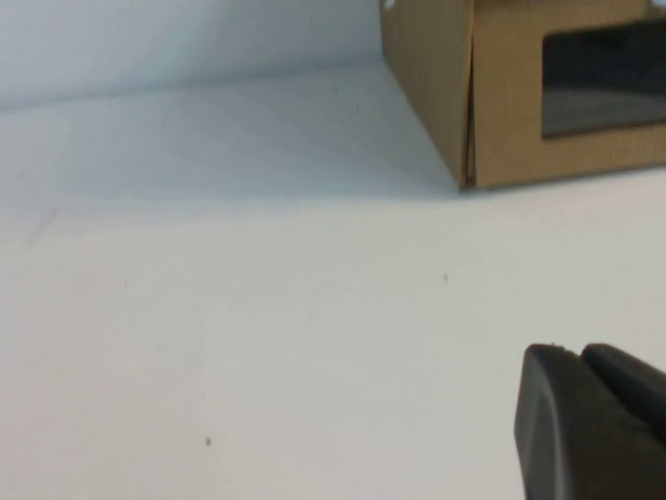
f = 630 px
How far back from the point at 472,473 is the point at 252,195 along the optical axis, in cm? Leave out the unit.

22.3

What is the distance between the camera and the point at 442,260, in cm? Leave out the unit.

39.0

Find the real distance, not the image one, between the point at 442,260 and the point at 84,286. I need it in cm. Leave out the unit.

22.8

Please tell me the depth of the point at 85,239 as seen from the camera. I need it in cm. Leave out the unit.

45.9

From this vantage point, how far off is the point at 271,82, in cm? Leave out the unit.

70.3

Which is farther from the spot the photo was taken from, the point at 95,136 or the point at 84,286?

point at 95,136

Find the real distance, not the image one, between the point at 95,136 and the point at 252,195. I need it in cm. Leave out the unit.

22.5

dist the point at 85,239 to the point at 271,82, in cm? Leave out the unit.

32.2

